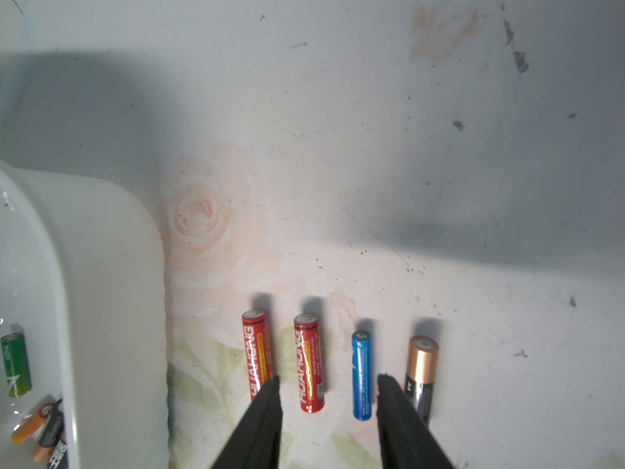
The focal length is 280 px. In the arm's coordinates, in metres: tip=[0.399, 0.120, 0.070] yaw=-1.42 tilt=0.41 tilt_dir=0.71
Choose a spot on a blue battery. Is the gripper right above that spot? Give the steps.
Blue battery: pixel (360, 339)
Where the gripper would land: (344, 313)
Gap right in the image ≈ 0.010 m
Gap up in the image ≈ -0.009 m
Image right, in the arm's axes = (cos(yaw), sin(yaw)) = (cos(-1.42), sin(-1.42)) = (0.150, -0.989)
Image up, in the arm's axes = (-sin(yaw), cos(yaw)) = (0.989, 0.150)
Move = gap right · image right + gap up · image up = 0.010 · (0.150, -0.989) + (-0.009) · (0.989, 0.150) = (-0.007, -0.011) m
Target = tip + move = (0.399, 0.120) + (-0.007, -0.011) = (0.392, 0.109) m
Length of the move = √((-0.007)² + (-0.011)²) = 0.013 m
Lined up (within 0.02 m)? 0.013 < 0.02, so yes
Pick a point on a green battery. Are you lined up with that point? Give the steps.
Green battery: pixel (14, 349)
Where the gripper would land: (344, 313)
Gap right in the image ≈ -0.235 m
Gap up in the image ≈ -0.043 m
Image right, in the arm's axes = (cos(yaw), sin(yaw)) = (cos(-1.42), sin(-1.42)) = (0.150, -0.989)
Image up, in the arm's axes = (-sin(yaw), cos(yaw)) = (0.989, 0.150)
Move = gap right · image right + gap up · image up = -0.235 · (0.150, -0.989) + (-0.043) · (0.989, 0.150) = (-0.078, 0.226) m
Target = tip + move = (0.399, 0.120) + (-0.078, 0.226) = (0.321, 0.346) m
Length of the move = √((-0.078)² + 0.226²) = 0.239 m
Lined up (within 0.02 m)? 0.239 ≥ 0.02, so no
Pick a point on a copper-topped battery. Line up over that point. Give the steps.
Copper-topped battery: pixel (424, 349)
Where the gripper would land: (344, 313)
Gap right in the image ≈ 0.040 m
Gap up in the image ≈ -0.009 m
Image right, in the arm's axes = (cos(yaw), sin(yaw)) = (cos(-1.42), sin(-1.42)) = (0.150, -0.989)
Image up, in the arm's axes = (-sin(yaw), cos(yaw)) = (0.989, 0.150)
Move = gap right · image right + gap up · image up = 0.040 · (0.150, -0.989) + (-0.009) · (0.989, 0.150) = (-0.003, -0.041) m
Target = tip + move = (0.399, 0.120) + (-0.003, -0.041) = (0.396, 0.079) m
Length of the move = √((-0.003)² + (-0.041)²) = 0.041 m
Lined up to begin with (within 0.02 m)? 0.041 ≥ 0.02, so no
